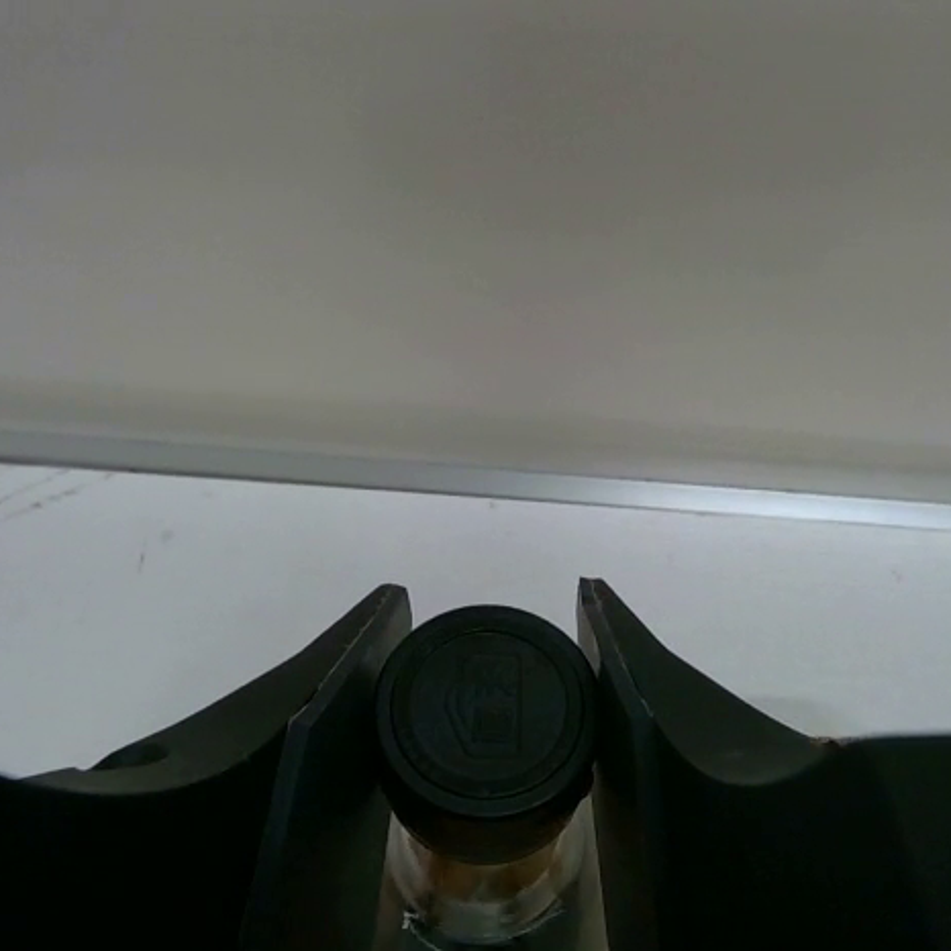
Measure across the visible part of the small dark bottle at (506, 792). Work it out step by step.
Real span ≈ 2.7 cm
Endpoints: (386, 792), (586, 792)
Span in the image = 586 - 386 = 200 px
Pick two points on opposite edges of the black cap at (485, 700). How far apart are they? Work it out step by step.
Real span ≈ 3.5 cm
Endpoints: (485, 607), (485, 862)
Span in the image = 862 - 607 = 255 px
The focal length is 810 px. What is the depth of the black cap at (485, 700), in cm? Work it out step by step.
Depth = focal length · real span / span in the image = 810 · 3.5 / 255 = 11.1 cm
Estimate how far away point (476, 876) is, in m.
0.124
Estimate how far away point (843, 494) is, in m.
0.519
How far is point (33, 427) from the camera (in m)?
0.582
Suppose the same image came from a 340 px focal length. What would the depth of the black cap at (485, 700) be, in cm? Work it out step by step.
Depth = focal length · real span / span in the image = 340 · 3.5 / 255 = 4.7 cm
